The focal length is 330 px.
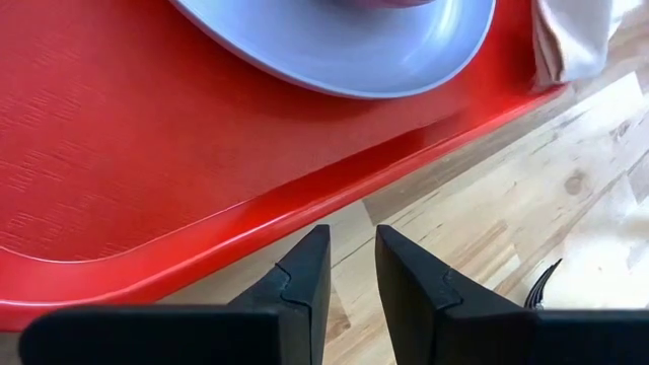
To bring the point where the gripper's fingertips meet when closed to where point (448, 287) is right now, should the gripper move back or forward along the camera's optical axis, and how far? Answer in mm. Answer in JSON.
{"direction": "back", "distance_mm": 45}

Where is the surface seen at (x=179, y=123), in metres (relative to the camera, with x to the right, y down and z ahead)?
(-0.070, -0.029, 0.156)

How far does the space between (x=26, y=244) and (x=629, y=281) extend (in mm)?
481

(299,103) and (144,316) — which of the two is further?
(299,103)

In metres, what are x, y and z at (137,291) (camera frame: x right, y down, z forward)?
(-0.072, 0.041, 0.124)

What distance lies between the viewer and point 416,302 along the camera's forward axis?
7.1cm

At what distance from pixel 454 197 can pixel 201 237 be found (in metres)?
0.173

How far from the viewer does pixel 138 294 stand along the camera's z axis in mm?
124

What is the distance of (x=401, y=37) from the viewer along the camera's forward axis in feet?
0.691

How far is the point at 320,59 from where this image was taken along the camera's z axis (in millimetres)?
188

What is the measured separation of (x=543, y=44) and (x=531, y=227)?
0.151 m

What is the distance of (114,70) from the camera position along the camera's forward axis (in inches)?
5.74

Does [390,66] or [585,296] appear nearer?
[390,66]

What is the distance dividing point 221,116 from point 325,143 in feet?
0.194

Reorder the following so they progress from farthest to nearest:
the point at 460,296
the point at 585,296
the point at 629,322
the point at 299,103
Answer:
the point at 585,296
the point at 299,103
the point at 460,296
the point at 629,322

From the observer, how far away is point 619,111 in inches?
14.38

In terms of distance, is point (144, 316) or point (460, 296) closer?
point (144, 316)

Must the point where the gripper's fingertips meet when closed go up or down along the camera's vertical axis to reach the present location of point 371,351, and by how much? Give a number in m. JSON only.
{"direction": "down", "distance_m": 0.078}

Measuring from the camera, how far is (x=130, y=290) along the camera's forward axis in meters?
0.123

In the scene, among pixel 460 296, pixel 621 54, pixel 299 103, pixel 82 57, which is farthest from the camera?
pixel 621 54

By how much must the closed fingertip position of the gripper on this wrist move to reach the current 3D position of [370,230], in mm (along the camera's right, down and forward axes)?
(16, 9, 91)

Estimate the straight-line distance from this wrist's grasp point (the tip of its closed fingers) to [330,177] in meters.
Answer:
0.077

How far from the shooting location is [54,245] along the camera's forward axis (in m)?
0.129

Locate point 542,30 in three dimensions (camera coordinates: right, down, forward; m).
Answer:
(0.175, -0.125, 0.264)

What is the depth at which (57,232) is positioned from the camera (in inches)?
5.11

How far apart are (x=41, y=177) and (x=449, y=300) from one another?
0.509ft

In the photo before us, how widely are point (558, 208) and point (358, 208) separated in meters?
0.211
